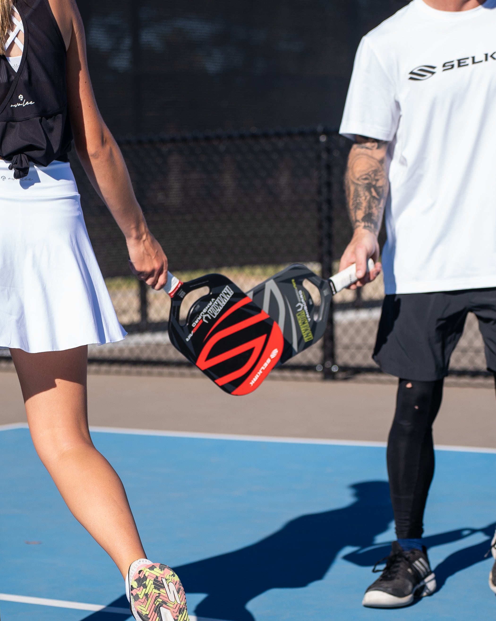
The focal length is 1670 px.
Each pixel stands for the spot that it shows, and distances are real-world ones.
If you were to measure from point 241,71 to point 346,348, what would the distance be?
10.8m

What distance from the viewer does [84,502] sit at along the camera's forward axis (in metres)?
3.80

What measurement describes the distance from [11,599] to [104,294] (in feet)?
6.16

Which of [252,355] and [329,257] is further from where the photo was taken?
[329,257]

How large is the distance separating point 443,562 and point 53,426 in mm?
2441

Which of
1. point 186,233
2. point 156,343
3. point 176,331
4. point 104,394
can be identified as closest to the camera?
point 176,331

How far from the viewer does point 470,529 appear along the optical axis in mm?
6689

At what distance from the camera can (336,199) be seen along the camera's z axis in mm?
24719

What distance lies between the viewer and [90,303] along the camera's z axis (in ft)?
12.7

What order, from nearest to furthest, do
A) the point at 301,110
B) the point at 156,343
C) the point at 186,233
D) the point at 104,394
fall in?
the point at 104,394, the point at 156,343, the point at 186,233, the point at 301,110

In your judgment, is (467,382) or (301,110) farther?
(301,110)

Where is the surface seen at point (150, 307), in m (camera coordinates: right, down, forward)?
(-1.23, -0.03, 21.16)

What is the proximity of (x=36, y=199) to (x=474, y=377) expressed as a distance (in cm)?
974

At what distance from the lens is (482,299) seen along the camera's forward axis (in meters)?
5.23

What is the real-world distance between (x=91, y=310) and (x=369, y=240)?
1605 millimetres

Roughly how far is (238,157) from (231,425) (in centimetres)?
1521

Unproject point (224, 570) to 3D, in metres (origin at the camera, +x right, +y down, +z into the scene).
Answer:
(-0.08, 0.92, 5.90)

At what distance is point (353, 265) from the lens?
16.9 feet

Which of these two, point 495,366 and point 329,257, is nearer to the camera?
point 495,366

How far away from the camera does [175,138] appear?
46.1 feet

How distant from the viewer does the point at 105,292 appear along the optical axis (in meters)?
4.03

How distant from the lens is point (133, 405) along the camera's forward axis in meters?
12.1

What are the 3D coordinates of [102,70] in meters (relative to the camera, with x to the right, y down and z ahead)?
(-1.99, -3.27, 22.86)
